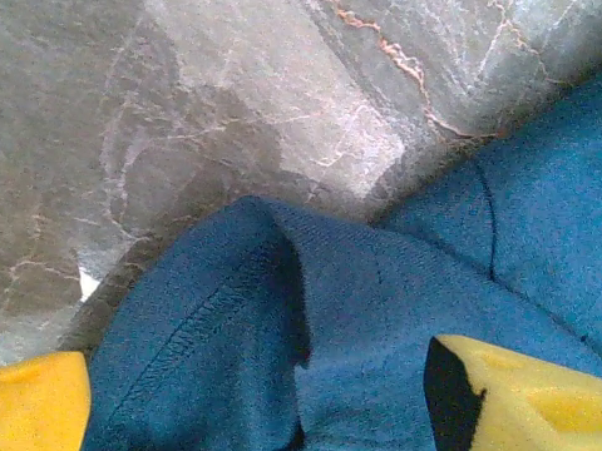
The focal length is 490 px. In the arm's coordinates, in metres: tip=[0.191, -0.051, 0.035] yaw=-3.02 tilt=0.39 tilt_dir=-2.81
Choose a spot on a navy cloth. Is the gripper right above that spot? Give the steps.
Navy cloth: at (264, 352)
Where the gripper would land: (233, 327)
Gap right in the picture ≈ 0.005 m
Gap up in the picture ≈ -0.007 m
Picture right, in the arm's axes = (cos(yaw), sin(yaw)) = (cos(-3.02), sin(-3.02)) = (-0.993, -0.121)
Picture up, in the arm's axes = (-sin(yaw), cos(yaw)) = (0.121, -0.993)
Move = gap right × picture right + gap up × picture up = 0.005 × (-0.993, -0.121) + (-0.007) × (0.121, -0.993) = (-0.006, 0.006) m
New position = tip + move = (0.191, -0.051) + (-0.006, 0.006) = (0.185, -0.045) m
Distance to move = √((-0.006)² + 0.006²) = 0.008 m
Lined up (within 0.02 m)? 0.008 < 0.02, so yes
